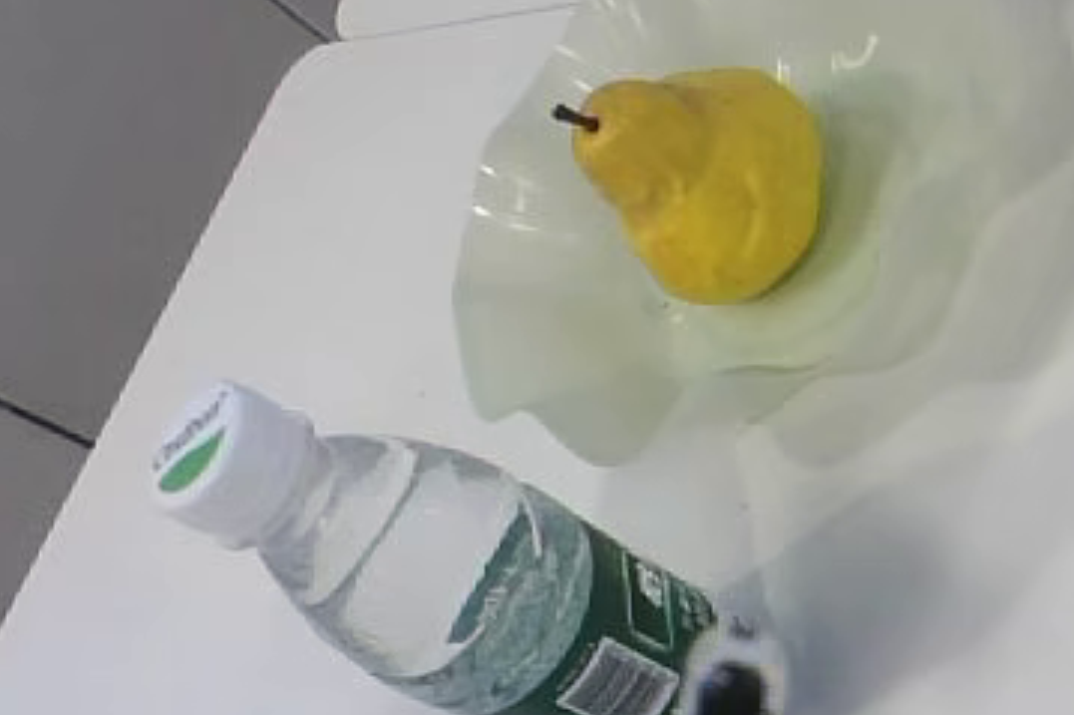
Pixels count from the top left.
1. Give your best guess for how wide the yellow pear is.
[A] 1 cm
[B] 2 cm
[C] 4 cm
[D] 7 cm
D
